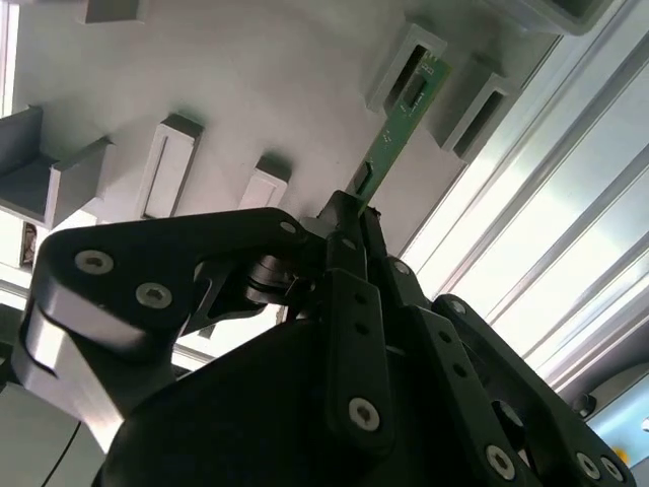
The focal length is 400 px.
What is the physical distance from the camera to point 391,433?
0.063 metres

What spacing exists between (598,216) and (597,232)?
1.0 centimetres

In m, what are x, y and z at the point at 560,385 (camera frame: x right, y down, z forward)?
(0.171, 0.104, 0.286)

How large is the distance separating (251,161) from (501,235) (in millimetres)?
142

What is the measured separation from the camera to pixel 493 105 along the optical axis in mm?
162

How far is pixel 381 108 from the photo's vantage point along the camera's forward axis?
0.170m

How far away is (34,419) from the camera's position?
1607 mm

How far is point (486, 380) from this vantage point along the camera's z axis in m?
0.108

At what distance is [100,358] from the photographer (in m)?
0.069

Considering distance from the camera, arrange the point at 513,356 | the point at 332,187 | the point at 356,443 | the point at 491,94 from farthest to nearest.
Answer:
the point at 332,187
the point at 491,94
the point at 513,356
the point at 356,443

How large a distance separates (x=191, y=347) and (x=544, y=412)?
24.1 cm

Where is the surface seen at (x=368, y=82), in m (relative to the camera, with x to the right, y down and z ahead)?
(0.020, -0.070, 0.178)

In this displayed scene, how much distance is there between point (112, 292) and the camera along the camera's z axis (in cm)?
7.0

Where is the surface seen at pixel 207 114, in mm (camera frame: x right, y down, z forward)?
(-54, -59, 188)

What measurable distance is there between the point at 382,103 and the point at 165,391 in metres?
0.139

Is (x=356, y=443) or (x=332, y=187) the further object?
(x=332, y=187)

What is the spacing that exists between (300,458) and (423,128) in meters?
0.161

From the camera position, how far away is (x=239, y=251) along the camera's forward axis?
0.328ft

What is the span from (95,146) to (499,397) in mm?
199

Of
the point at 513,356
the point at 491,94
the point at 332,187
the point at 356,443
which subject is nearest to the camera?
the point at 356,443

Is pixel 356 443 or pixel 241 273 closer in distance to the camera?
pixel 356 443

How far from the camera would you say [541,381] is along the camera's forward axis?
10.2cm

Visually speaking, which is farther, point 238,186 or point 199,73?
point 238,186
